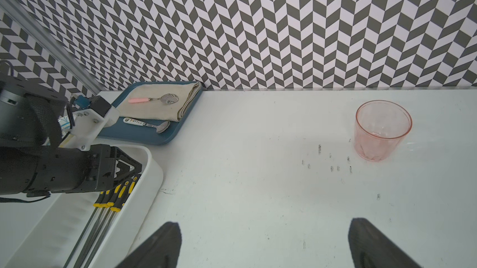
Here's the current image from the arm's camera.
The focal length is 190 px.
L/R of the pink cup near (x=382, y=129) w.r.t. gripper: Right
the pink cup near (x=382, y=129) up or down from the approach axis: Down
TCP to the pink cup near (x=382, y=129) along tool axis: 22.2 cm
